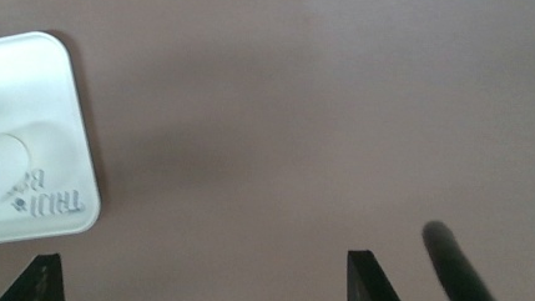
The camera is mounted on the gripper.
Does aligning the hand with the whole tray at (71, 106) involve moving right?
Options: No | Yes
No
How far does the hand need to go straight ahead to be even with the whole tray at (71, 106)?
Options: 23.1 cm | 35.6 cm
35.6 cm
